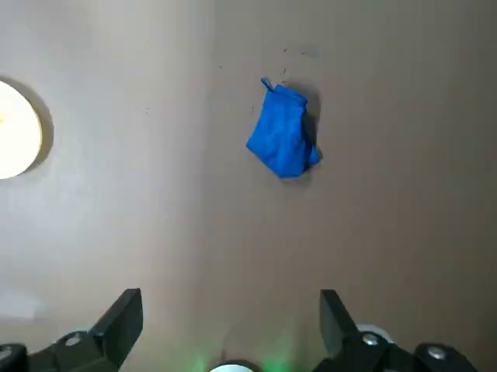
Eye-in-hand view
the blue cloth near (278, 141) lateral offset from jaws	6 cm right
Vertical end effector aim correction toward the blue cloth near (278, 141) (wrist cam)	up
fingertips to the blue cloth near (278, 141) along approach axis	40 cm
